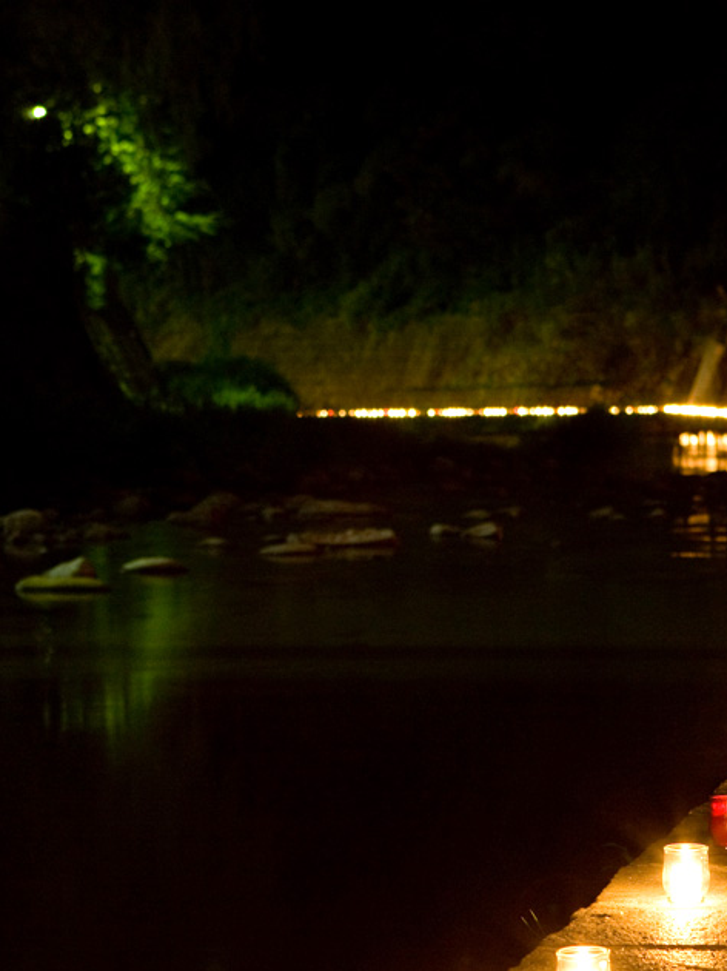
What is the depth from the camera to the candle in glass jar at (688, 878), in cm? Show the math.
Opposite edges: (685, 842), (685, 907)
Physical span across the line of sight ~ 17.8 cm
Span in the image = 907 - 842 = 65 px
Focal length ~ 1830 px
Distance = focal length * physical span / span in the image = 1830 * 17.8 / 65 = 501.1 cm
